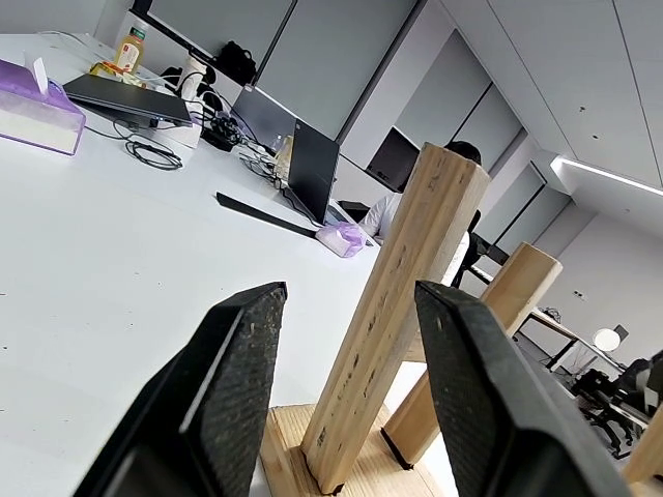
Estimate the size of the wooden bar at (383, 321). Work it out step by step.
Physical size ~ 19.2 cm
Endpoints: (313, 476), (459, 156)
Apparent size = sqrt((459 - 313)**2 + (476 - 156)**2) = 352 px
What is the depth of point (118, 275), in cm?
28.9
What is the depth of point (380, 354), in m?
0.163
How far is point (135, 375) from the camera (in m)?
0.218
